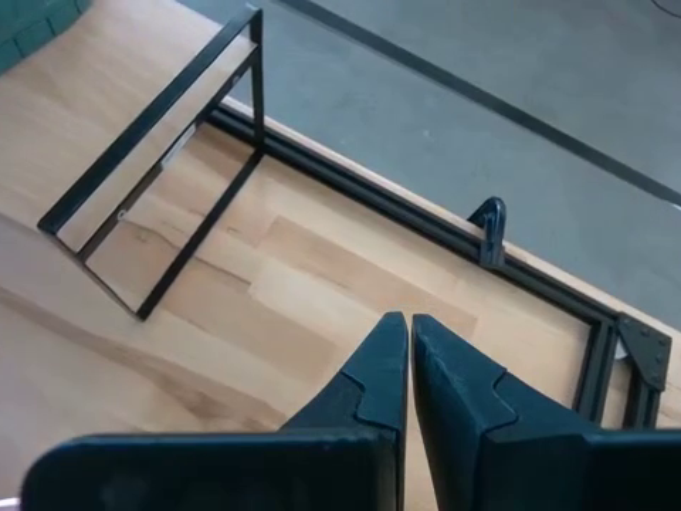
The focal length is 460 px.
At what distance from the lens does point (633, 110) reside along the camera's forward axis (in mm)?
2037

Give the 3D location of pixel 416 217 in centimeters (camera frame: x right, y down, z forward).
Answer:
(7.9, -3.9, 47.4)

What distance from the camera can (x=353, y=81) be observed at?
185.1cm

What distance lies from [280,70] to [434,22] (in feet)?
2.552

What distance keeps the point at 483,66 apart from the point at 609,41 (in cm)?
77.4

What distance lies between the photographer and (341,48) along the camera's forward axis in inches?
75.24

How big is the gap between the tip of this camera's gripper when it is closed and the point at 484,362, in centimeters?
3.1

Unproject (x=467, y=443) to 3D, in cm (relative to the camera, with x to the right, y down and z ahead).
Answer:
(1.9, 2.8, 6.7)

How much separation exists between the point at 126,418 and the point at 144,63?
267 millimetres

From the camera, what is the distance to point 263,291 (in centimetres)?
43.2

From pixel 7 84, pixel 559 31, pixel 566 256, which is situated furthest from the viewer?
pixel 559 31

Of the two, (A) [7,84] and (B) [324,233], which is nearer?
(A) [7,84]

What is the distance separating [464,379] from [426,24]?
7.426ft

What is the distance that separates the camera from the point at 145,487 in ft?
0.120

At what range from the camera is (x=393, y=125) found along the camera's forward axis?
179.8cm

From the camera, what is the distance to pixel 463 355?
0.081 m

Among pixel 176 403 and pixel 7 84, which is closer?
pixel 7 84

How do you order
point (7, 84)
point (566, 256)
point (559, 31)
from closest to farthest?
point (7, 84) → point (566, 256) → point (559, 31)

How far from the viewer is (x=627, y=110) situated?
203.0 cm

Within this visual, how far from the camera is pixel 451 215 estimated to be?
1.588ft

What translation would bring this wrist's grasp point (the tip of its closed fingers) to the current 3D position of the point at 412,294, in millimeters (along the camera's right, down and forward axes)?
(51, 20, 343)

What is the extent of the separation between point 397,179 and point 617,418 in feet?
4.410

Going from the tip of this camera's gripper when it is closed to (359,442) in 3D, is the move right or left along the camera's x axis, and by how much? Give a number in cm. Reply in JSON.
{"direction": "left", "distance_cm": 1.8}

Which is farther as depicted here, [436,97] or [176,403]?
[436,97]

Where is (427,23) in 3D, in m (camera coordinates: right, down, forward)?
(0.394, -1.043, 2.047)

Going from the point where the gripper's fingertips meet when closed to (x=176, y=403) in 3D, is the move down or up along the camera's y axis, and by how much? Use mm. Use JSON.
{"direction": "down", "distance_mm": 102}

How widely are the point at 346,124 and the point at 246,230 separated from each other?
1403mm
